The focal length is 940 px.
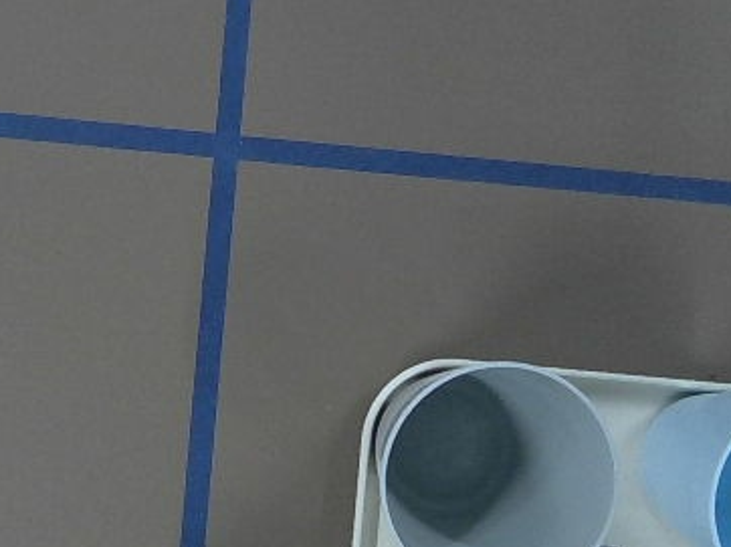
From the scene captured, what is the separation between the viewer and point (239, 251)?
0.37m

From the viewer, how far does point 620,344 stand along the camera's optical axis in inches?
15.43

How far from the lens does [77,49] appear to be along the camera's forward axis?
36.9 cm

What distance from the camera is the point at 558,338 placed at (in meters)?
0.39

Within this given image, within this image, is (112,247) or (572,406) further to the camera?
(112,247)

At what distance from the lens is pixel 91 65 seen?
370 millimetres

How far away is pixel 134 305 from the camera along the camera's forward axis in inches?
14.47

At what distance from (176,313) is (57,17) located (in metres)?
0.13

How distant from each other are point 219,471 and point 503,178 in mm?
165

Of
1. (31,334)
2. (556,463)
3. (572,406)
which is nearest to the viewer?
(572,406)

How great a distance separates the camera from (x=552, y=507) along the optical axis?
33.1 centimetres

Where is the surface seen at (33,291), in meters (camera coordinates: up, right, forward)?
(-0.007, -0.131, 0.362)

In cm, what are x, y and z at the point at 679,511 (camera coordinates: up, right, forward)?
(-8.4, 11.0, 33.7)

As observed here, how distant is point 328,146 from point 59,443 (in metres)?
0.16

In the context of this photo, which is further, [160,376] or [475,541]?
[160,376]

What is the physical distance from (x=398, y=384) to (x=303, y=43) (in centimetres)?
14.3

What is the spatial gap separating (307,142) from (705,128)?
0.541 feet

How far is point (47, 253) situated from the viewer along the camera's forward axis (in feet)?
1.19

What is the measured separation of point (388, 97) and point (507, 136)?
51 mm

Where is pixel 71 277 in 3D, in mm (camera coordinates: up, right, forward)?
(-1, -116, 365)

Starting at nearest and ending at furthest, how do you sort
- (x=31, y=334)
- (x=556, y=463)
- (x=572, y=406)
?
(x=572, y=406) < (x=556, y=463) < (x=31, y=334)

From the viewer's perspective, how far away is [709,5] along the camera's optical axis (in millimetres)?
405

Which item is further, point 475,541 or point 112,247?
point 112,247
